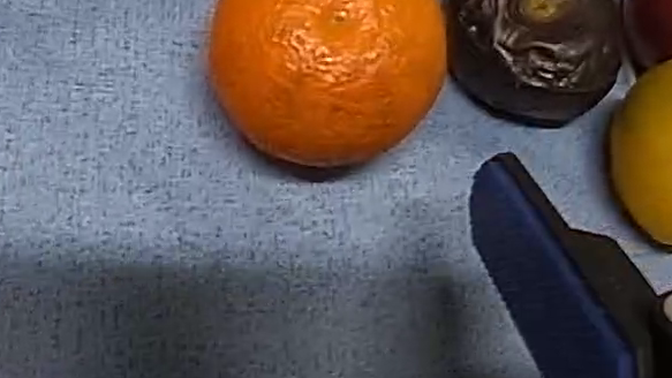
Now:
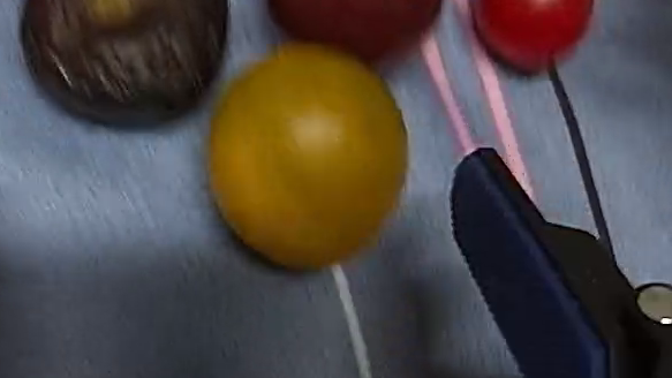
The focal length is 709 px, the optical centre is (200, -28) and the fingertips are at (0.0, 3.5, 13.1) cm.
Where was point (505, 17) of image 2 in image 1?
out of view
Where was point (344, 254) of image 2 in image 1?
out of view
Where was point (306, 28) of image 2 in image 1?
out of view
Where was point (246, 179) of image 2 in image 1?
out of view
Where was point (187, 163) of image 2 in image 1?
[580, 156]
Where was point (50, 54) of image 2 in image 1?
[496, 49]
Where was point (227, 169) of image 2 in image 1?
[646, 162]
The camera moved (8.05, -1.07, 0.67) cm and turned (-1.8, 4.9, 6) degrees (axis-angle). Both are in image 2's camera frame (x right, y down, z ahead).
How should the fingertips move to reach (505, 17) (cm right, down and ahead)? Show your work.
Same point in image 1: out of view, so can't triangulate
Depth by eye ≈ 15.4 cm
Right of the camera ≈ 7.1 cm
Down from the camera ≈ 1.1 cm
From the fingertips = (right, down, depth) - fingertips = (7.1, 1.1, 15.4) - (0.0, 3.5, 13.1) = (7.1, -2.4, 2.3) cm
Would closing now pinch that exact spot? no
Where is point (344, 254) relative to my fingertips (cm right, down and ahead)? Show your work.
Same point in image 1: out of view, so can't triangulate
Depth by eye ≈ 12.0 cm
Right of the camera ≈ 2.6 cm
Down from the camera ≈ 5.1 cm
From the fingertips = (right, down, depth) - fingertips = (2.6, 5.1, 12.0) - (0.0, 3.5, 13.1) = (2.6, 1.6, -1.1) cm
Would closing now pinch that exact spot? maybe
